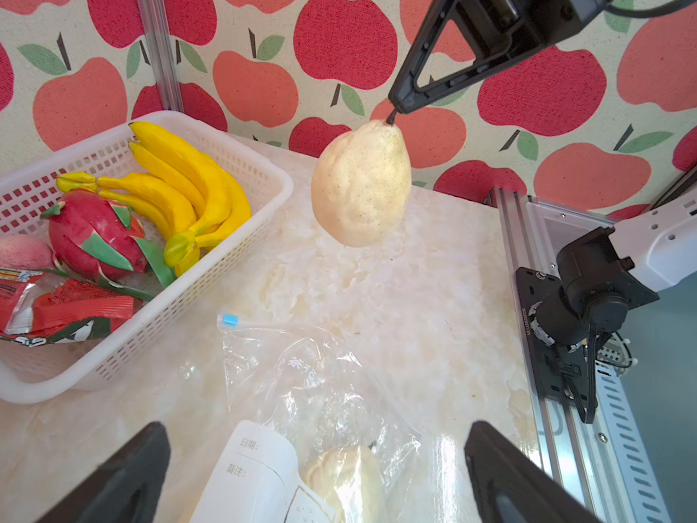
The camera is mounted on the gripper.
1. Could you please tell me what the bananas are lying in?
A white plastic basket
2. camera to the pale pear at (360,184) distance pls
~19.2 cm
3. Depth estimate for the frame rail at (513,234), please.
~61.2 cm
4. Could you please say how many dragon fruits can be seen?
One dragon fruit
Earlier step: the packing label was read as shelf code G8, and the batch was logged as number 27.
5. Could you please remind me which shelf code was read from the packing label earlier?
The shelf code read from the label was G8.
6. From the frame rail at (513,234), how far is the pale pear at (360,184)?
~51.2 cm
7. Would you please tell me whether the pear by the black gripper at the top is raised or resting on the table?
The pear is raised in the air above the table.
